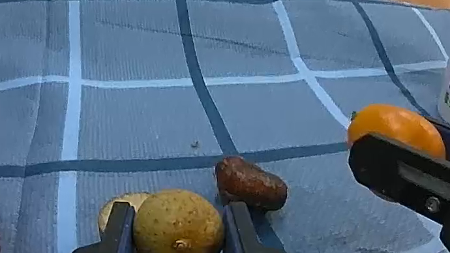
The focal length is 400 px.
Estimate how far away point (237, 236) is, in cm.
10.0
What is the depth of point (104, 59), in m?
0.348
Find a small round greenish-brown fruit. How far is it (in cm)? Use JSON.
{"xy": [179, 231], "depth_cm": 10.3}
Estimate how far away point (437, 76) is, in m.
0.374
